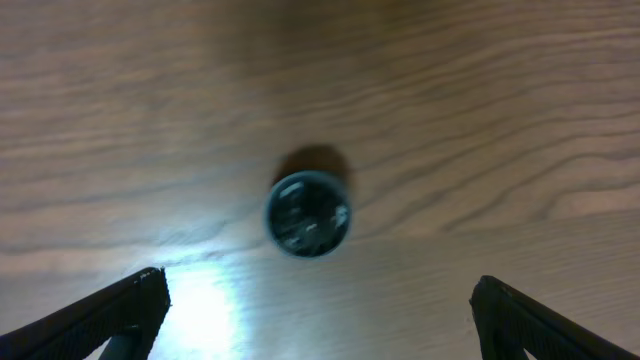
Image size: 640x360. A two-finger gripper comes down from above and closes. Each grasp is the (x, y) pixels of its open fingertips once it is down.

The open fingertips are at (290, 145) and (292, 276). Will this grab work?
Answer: Yes

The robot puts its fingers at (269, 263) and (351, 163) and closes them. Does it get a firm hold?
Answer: Yes

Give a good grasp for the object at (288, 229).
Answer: [[250, 229], [363, 197]]

